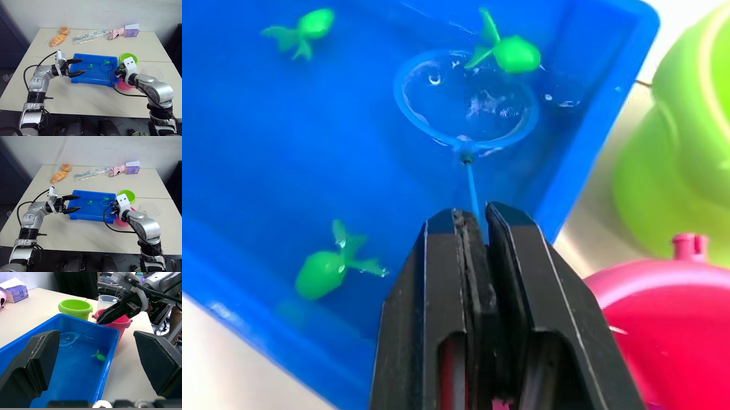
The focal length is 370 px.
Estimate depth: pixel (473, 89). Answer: Approximately 0.194 m.
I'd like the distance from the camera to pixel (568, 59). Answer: Approximately 0.189 m.
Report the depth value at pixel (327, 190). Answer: Approximately 0.177 m.
